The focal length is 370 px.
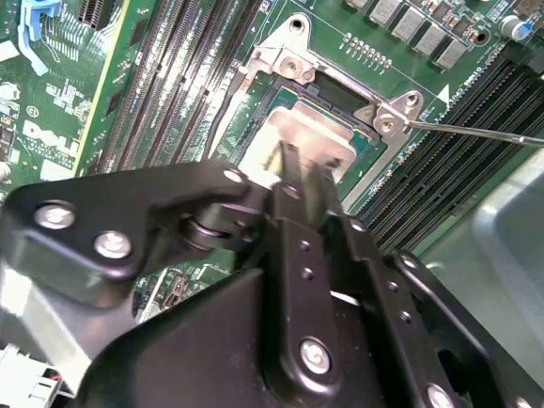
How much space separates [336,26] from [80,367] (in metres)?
0.133

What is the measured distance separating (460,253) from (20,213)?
0.182m

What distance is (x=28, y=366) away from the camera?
236mm

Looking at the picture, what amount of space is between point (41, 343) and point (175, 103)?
111 mm

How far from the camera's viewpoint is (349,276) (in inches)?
4.12

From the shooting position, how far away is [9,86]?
15.4 cm

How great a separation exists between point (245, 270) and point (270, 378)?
2.9cm

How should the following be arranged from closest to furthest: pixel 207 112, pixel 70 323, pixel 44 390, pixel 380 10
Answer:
pixel 70 323 < pixel 380 10 < pixel 207 112 < pixel 44 390

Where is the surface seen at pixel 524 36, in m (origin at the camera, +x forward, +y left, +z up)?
(0.131, -0.090, 0.060)

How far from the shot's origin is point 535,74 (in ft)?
0.431

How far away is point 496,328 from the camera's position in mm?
149

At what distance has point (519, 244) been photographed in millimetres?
159

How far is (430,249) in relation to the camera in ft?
0.649

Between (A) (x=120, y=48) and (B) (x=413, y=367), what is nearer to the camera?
(B) (x=413, y=367)

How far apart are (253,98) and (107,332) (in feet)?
0.370

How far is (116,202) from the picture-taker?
0.256ft

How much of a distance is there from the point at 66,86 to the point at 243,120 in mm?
76

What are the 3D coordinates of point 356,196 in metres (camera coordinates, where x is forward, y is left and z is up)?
(0.180, -0.041, 0.004)

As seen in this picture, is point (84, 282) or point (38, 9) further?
point (38, 9)

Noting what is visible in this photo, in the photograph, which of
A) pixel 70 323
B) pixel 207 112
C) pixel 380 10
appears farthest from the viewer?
pixel 207 112

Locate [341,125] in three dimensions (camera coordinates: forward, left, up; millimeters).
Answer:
(156, -29, 33)

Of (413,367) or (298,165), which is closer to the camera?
(413,367)

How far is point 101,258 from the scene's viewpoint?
0.211ft
